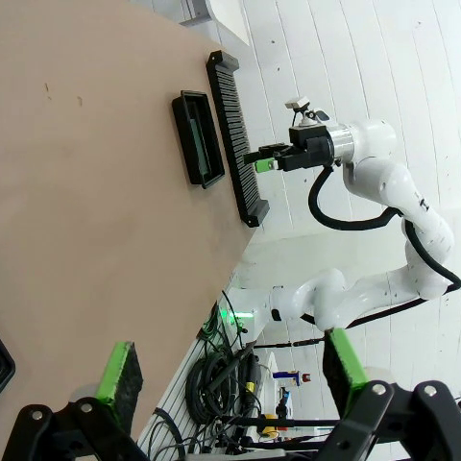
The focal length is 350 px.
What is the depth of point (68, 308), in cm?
31.3
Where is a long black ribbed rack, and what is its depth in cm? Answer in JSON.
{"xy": [221, 64], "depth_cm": 83.2}
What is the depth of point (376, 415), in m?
0.08
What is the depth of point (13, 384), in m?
0.23
